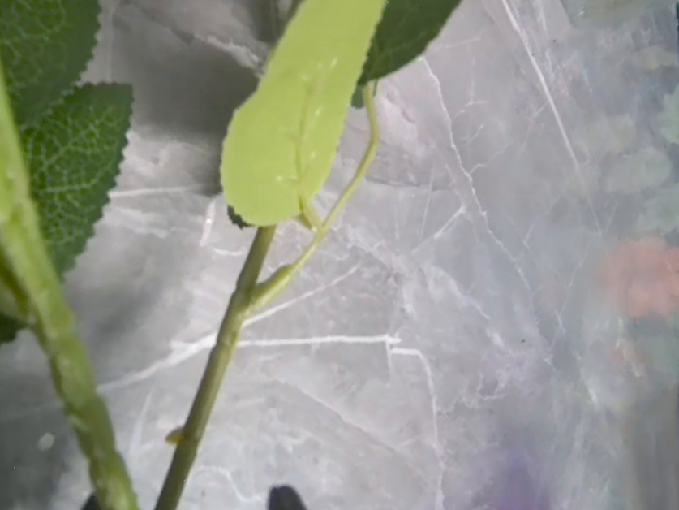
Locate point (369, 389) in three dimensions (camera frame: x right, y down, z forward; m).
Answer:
(0.007, 0.040, 0.189)

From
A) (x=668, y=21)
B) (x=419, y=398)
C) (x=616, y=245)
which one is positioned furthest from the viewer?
(x=668, y=21)

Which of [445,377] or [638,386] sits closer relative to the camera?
[445,377]

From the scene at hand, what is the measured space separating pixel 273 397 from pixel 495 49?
21.2 centimetres

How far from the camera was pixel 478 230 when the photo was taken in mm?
261

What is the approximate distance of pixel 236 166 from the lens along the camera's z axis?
0.298 feet

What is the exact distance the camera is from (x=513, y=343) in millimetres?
285

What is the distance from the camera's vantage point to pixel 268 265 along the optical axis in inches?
5.99

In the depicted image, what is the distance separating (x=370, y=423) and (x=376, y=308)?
3.5 centimetres

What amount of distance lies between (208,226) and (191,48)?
0.04m

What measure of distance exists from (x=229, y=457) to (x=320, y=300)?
52 mm

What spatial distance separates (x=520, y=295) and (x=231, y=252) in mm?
190

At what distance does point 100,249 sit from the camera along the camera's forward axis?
4.31 inches

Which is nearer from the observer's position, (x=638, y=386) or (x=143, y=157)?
(x=143, y=157)

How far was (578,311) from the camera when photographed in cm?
36.0

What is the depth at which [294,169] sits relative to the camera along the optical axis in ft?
0.34

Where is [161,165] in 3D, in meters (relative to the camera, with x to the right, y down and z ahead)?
(-0.043, -0.020, 0.123)

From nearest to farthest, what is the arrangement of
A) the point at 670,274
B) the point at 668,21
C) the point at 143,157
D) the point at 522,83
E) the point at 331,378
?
1. the point at 143,157
2. the point at 331,378
3. the point at 522,83
4. the point at 670,274
5. the point at 668,21

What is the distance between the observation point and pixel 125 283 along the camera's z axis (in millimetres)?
114

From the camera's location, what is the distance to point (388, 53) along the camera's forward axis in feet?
0.37

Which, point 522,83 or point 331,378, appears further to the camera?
point 522,83

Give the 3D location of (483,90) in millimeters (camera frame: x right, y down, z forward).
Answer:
(63, -73, 276)
